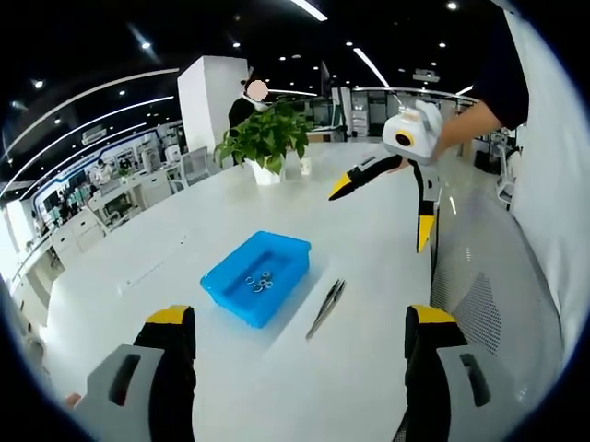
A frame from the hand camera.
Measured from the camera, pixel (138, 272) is 374 mm away.
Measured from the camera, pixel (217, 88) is 2536 mm away.
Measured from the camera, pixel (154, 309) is 274 mm away.
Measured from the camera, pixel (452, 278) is 245 mm away.
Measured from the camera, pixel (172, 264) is 397 mm away.
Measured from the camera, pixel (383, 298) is 268 mm away.
